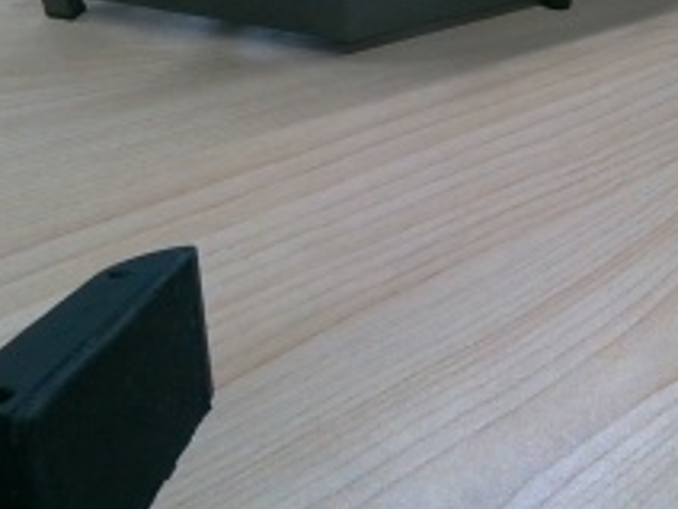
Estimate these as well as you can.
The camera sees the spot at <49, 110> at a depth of 11.2 inches.
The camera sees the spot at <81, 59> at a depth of 12.3 inches.
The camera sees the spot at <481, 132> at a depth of 10.9 inches.
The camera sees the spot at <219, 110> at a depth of 11.3 inches.
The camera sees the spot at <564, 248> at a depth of 8.9 inches.
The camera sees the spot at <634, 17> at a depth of 14.0 inches.
